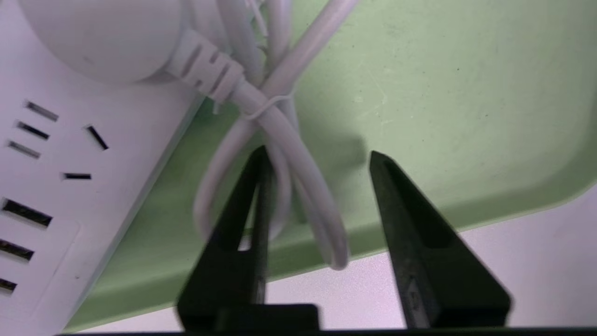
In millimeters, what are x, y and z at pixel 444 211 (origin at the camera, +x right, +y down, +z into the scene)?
(72, 20, 147)

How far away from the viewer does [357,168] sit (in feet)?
0.433

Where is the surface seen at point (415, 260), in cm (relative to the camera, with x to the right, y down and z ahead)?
(3.4, 2.6, 8.7)

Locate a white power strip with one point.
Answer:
(70,153)

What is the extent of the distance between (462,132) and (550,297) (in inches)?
5.51

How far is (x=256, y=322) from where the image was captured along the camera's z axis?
6.6 centimetres

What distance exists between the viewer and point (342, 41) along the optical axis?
4.43 inches

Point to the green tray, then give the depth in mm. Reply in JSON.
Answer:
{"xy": [443, 93], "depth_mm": 126}

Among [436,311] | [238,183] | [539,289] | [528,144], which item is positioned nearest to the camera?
[436,311]

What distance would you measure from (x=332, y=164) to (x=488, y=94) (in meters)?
0.074

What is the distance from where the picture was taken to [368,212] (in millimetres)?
141

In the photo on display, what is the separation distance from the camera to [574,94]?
136mm

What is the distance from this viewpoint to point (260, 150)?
12.0cm

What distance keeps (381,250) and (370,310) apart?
51 mm

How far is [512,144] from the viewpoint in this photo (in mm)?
140

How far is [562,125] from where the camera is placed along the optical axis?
141 millimetres

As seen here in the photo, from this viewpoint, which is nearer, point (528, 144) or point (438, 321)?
point (438, 321)

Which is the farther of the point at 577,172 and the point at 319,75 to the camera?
the point at 577,172

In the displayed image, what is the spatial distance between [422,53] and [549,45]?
57mm
